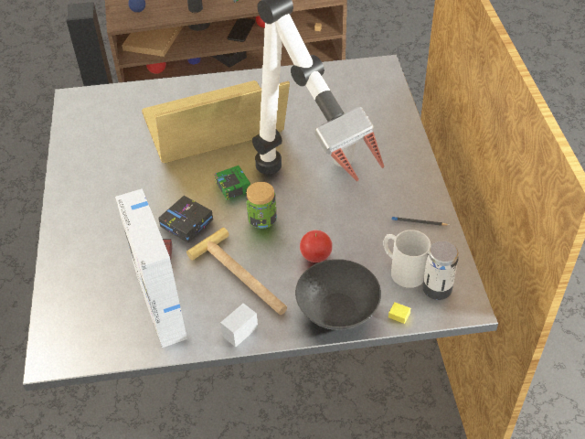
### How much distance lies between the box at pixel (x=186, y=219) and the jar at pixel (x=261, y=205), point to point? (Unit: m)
approximately 0.20 m

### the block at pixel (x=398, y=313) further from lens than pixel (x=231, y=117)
no

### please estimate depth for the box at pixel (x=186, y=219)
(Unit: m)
approximately 1.95 m

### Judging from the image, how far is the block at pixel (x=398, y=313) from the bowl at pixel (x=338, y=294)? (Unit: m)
approximately 0.15 m

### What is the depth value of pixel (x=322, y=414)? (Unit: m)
approximately 2.61 m

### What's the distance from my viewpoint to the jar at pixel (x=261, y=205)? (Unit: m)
approximately 1.90 m

